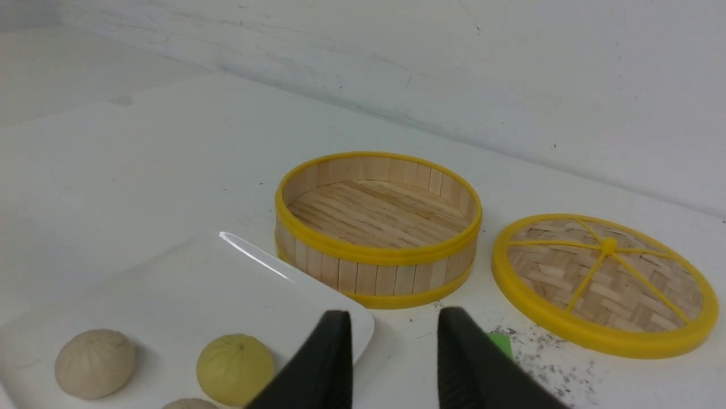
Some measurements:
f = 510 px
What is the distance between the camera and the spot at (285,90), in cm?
105.9 cm
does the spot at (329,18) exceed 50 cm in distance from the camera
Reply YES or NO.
YES
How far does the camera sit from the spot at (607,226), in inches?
24.0 in
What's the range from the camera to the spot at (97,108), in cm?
89.5 cm
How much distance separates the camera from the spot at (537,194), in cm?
72.3 cm
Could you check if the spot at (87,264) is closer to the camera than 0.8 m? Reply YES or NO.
YES
